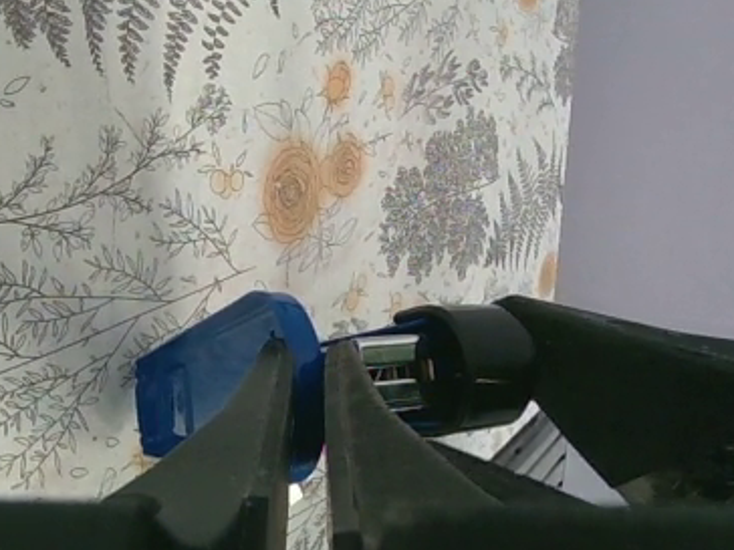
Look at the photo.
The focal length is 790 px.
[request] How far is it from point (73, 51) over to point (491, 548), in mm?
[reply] ~229 millimetres
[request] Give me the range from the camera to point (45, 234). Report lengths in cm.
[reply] ~23.0 centimetres
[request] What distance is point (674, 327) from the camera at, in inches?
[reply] ~27.6 inches
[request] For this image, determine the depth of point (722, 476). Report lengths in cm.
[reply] ~17.9 centimetres
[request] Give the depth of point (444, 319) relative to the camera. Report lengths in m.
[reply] ~0.164 metres
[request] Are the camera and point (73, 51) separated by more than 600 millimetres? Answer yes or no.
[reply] no
